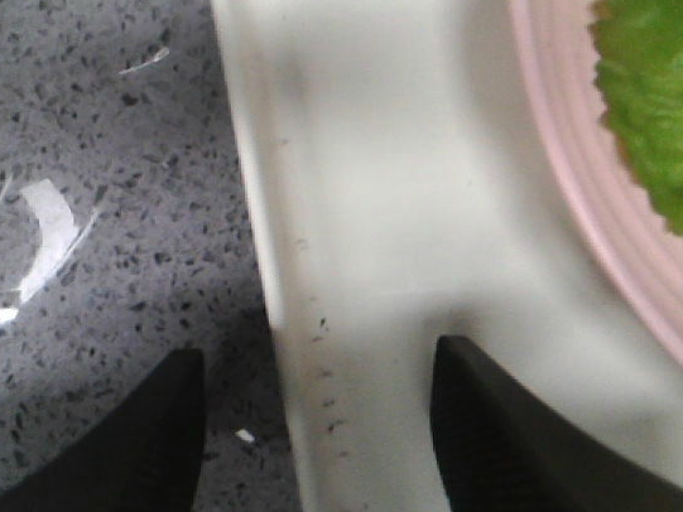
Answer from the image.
Q1. how far away is point (446, 85) from the camera in this shot
I need it in cm. Reply in plain English.
A1. Point (446, 85) has a depth from the camera of 12.5 cm.

Q2. For this image, determine the depth of point (629, 151). I need it in cm. Reply in plain English.
A2. The depth of point (629, 151) is 12.0 cm.

Q3. Range to the tray @ (369, 204), in cm? Reply in plain English.
A3. The tray @ (369, 204) has a depth from the camera of 12.5 cm.

Q4. How much distance lies between point (219, 429) and the counter @ (92, 141), point to point, in cm? Reply in plain English.
A4. Measured in 3D, the distance from point (219, 429) to the counter @ (92, 141) is 6.5 cm.

Q5. how far away is point (446, 85) from the tray @ (369, 204)
I need it in cm. Reply in plain English.
A5. In the real scene, the tray @ (369, 204) and point (446, 85) are separated by 2.9 cm, point to point.

Q6. Please report the distance between the lens and point (219, 429). I need it in cm. Reply in plain English.
A6. The z-distance from the camera to point (219, 429) is 12.8 cm.

Q7. Based on this photo, what's the distance between the leaf @ (672, 104) and point (629, 151), in cm? Reply in plain English.
A7. The direct distance between the leaf @ (672, 104) and point (629, 151) works out to 1.1 cm.

